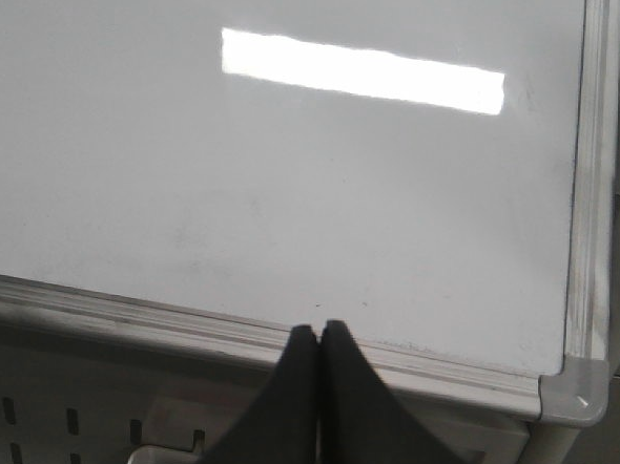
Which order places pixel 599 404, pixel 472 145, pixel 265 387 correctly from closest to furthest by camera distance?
pixel 265 387, pixel 599 404, pixel 472 145

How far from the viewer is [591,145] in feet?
0.85

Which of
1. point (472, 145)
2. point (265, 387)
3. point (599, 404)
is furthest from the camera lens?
point (472, 145)

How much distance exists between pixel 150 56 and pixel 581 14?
0.746ft

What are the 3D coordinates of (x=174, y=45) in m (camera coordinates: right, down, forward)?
(-0.068, -0.094, 0.262)

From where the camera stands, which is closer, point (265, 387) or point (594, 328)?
point (265, 387)

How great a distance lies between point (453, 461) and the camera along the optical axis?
6.6cm

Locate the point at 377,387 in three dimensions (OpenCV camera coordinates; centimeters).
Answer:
(1.1, 2.6, 8.6)

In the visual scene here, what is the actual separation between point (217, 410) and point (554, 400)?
6.42 inches

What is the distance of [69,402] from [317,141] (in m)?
0.19

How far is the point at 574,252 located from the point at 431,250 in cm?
6.9

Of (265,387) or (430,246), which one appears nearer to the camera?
(265,387)

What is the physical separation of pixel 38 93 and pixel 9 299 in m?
0.10

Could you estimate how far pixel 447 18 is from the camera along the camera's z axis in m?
0.27

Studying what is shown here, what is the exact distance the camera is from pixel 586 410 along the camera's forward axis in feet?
0.75

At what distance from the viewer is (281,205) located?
0.816ft

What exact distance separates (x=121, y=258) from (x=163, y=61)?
101 millimetres

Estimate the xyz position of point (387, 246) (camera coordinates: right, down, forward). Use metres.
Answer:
(0.037, 0.007, 0.248)

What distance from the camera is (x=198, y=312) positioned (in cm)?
24.0

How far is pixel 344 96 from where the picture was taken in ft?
0.85

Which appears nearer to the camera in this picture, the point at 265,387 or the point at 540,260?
the point at 265,387

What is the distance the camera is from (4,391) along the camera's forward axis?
0.904 ft

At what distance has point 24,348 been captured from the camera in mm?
253
